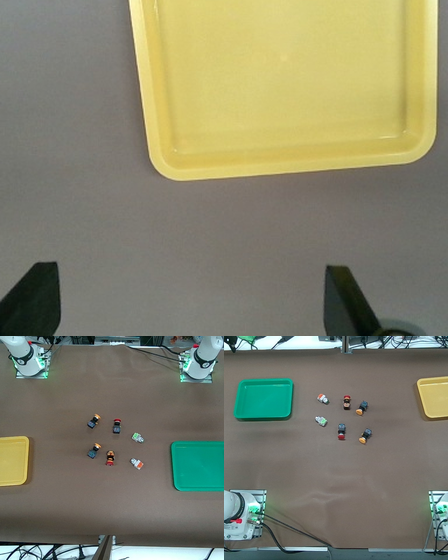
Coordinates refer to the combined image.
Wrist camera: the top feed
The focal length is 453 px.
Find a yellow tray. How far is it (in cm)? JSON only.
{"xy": [283, 68], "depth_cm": 52.9}
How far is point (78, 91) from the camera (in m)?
0.542
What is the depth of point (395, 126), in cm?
54.1
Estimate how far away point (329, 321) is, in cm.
14.2
